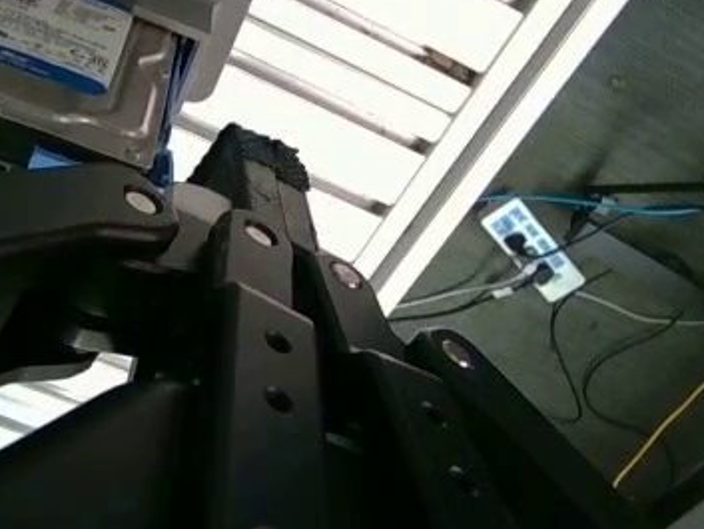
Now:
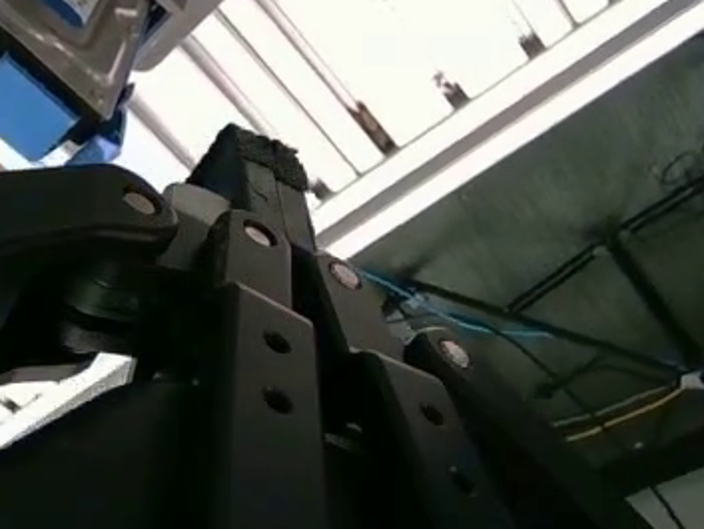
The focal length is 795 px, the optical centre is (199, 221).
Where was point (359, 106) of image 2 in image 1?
[426, 49]
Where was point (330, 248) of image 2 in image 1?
[452, 197]
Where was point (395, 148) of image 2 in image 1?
[479, 76]
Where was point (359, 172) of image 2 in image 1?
[452, 113]
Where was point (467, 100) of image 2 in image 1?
[533, 1]
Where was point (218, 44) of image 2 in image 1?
[263, 47]
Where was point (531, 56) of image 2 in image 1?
out of view
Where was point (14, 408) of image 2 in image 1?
hidden
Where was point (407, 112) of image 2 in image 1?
[476, 36]
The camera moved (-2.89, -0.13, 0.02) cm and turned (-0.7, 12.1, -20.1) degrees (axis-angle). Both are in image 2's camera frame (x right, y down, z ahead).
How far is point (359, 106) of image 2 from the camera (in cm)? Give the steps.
Match in image 1: (426, 49)
Lens distortion: small
With the camera's turn undone = (426, 49) rotated by (0.7, -12.1, 20.1) degrees = (300, 103)
Parallax in x = 300 - 359 = -59 px
Pixels from centre = 300 - 199 = 101 px
Depth = (focal length × move right - pixels from centre × move ahead) / parallax = (795 × (-2.89) - 101 × 0.02) / (-59) = (-2297.55 - 2.02) / (-59) = -2299.57 / (-59) = 39.0 cm
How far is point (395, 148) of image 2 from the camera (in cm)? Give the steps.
Match in image 1: (479, 76)
Lens distortion: small
With the camera's turn undone = (479, 76) rotated by (0.7, -12.1, 20.1) degrees = (336, 146)
Parallax in x = 336 - 395 = -59 px
Pixels from centre = 336 - 199 = 137 px
Depth = (focal length × move right - pixels from centre × move ahead) / parallax = (795 × (-2.89) - 137 × 0.02) / (-59) = (-2297.55 - 2.74) / (-59) = -2300.29 / (-59) = 39.0 cm
